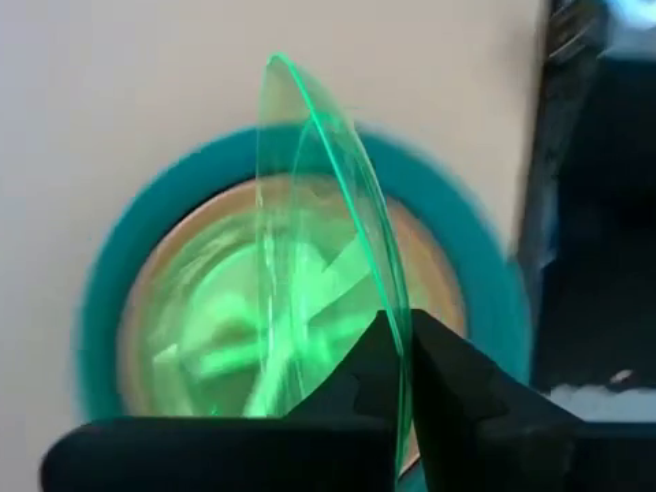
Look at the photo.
Operator: Estimate the camera's range to the spot at x=81, y=207.
Robot: approximately 28.4 cm
Operator: Say the depth of the spot at x=480, y=331.
Robot: approximately 28.9 cm
Operator: What is the Euclidean distance between the spot at x=116, y=38 and the spot at x=310, y=48?
Robot: approximately 13.1 cm
